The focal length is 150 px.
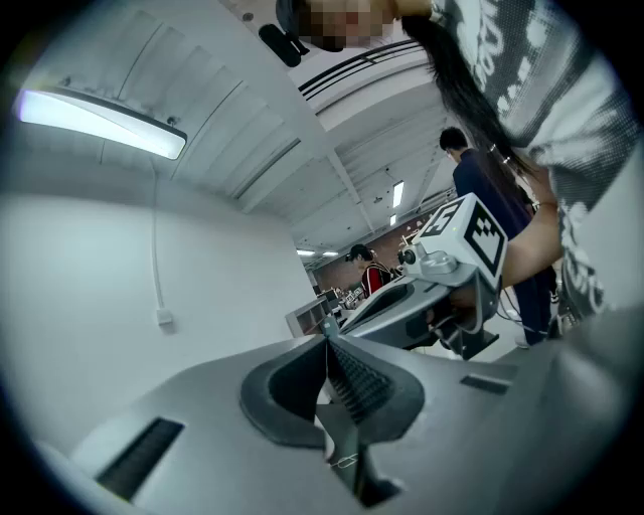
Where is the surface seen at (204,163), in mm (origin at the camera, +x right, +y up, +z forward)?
(-1195, 953, 1147)

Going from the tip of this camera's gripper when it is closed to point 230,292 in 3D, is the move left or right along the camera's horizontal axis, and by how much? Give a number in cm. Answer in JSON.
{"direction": "left", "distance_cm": 84.9}

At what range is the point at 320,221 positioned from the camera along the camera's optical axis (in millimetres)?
3586

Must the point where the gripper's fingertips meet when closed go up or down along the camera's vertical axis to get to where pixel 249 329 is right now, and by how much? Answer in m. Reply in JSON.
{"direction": "down", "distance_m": 0.590}

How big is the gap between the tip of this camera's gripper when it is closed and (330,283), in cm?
476.5

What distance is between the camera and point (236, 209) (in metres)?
1.77

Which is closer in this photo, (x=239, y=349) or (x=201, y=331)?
(x=201, y=331)

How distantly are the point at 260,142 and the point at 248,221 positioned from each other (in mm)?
996

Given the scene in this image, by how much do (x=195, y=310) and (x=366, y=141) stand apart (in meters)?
2.69

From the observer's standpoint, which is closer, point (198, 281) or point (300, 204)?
point (198, 281)

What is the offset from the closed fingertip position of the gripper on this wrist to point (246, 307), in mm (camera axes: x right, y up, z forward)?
(-738, -414, 1190)

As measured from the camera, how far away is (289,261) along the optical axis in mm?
2314

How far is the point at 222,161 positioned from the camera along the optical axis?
4.076 ft

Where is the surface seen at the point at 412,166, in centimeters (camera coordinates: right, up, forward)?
(190.2, 197.2, 270.4)

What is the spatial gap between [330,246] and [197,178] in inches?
152.78

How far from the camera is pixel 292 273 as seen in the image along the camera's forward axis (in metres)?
2.22

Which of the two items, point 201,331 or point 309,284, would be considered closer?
point 201,331

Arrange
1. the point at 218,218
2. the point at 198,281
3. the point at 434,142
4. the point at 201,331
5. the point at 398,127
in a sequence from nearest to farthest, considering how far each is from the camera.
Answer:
the point at 201,331
the point at 198,281
the point at 218,218
the point at 398,127
the point at 434,142

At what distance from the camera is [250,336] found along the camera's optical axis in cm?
118.0

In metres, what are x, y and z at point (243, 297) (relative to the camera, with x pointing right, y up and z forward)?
(-0.768, -0.377, 1.324)

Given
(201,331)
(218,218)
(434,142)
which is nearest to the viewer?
(201,331)

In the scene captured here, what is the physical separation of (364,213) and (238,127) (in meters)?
3.42

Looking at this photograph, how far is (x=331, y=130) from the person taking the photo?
3.913 ft

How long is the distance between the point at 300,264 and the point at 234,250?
3.996 feet

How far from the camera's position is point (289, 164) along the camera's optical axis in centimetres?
156.4

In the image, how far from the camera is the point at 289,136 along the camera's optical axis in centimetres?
132.2

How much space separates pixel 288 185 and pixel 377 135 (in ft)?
4.85
